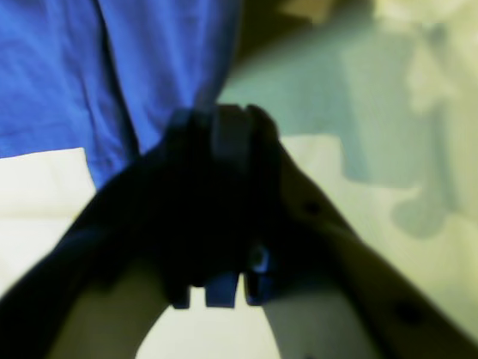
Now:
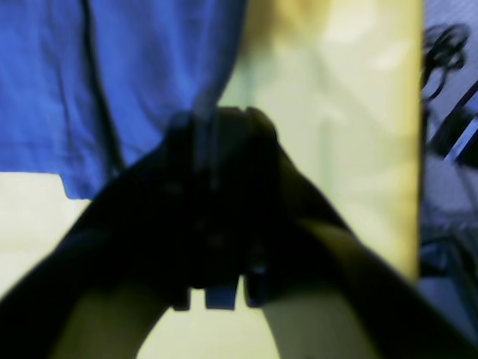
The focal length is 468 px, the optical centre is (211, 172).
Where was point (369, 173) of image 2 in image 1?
out of view
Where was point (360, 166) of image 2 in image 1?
out of view
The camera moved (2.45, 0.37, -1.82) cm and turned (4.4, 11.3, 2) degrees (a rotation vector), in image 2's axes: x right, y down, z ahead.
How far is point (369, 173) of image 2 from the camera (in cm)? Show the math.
In image 1: out of view, so can't triangulate
Depth ≈ 23.6 cm
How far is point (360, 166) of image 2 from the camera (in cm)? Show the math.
In image 1: out of view, so can't triangulate
Depth ≈ 23.5 cm
